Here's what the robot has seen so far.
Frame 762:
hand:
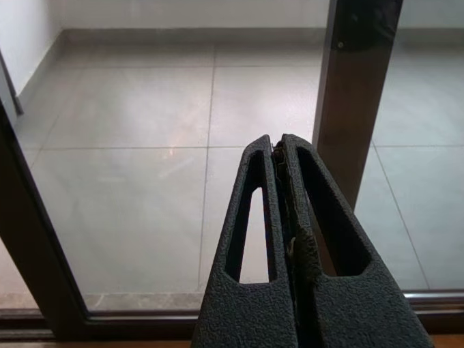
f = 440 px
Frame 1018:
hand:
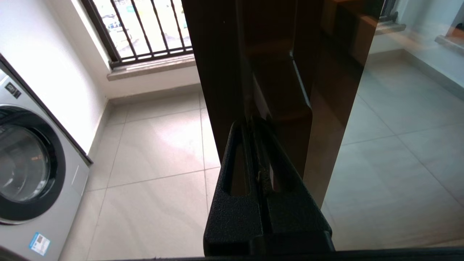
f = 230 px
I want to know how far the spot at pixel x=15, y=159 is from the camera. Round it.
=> 97 centimeters
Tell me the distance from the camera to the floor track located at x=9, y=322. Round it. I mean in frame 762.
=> 108 centimeters
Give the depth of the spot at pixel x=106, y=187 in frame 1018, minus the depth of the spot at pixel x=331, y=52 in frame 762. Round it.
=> 68 centimeters
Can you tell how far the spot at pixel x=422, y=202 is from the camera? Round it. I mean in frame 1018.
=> 120 centimeters
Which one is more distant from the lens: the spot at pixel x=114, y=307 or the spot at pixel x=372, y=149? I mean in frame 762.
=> The spot at pixel x=114, y=307
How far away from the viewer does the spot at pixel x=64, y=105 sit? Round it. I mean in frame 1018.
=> 141 centimeters
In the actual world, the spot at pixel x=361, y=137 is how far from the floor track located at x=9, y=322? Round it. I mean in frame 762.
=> 93 centimeters
